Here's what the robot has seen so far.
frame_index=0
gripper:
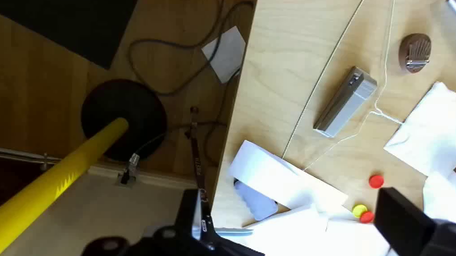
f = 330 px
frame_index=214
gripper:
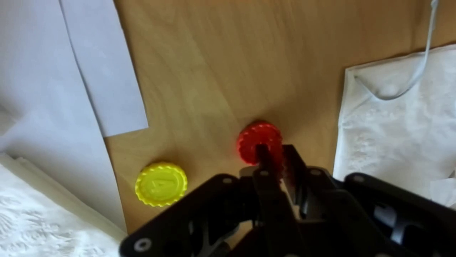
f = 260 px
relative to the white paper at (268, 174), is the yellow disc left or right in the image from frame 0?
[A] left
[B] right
B
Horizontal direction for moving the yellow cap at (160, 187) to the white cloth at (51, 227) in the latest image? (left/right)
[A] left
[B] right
A
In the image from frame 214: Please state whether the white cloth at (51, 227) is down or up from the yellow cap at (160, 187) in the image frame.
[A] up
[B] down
B
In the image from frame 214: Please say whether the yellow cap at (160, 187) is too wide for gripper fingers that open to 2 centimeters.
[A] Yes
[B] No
A
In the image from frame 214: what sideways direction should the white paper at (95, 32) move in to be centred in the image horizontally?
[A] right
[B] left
A
